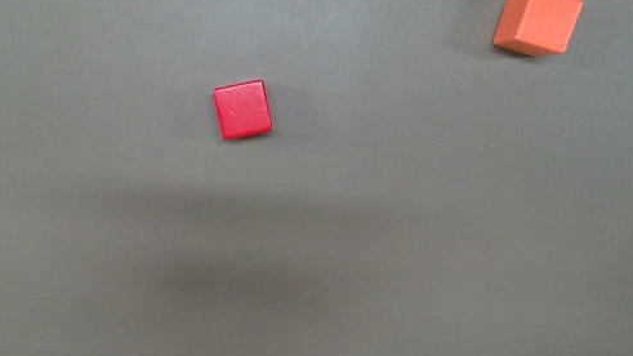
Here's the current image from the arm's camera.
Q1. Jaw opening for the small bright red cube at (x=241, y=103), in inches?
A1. 1.9 in.

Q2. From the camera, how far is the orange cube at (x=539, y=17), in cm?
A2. 45.4 cm.

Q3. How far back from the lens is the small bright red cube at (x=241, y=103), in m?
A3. 0.475 m.

